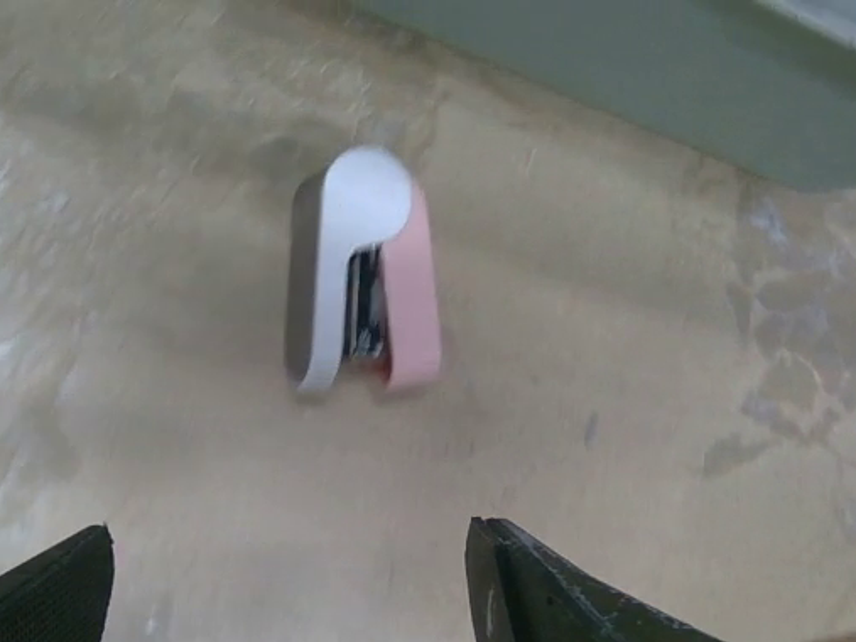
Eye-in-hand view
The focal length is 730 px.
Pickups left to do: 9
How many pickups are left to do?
There are 9 pickups left to do.

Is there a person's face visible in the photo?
No, there is no face visible in the photo.

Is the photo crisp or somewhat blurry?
The photo is somewhat blurry, with soft detail.

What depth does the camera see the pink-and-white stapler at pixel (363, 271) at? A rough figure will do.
Looks like 200 mm.

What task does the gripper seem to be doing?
Approaching a small object, perhaps to grasp it

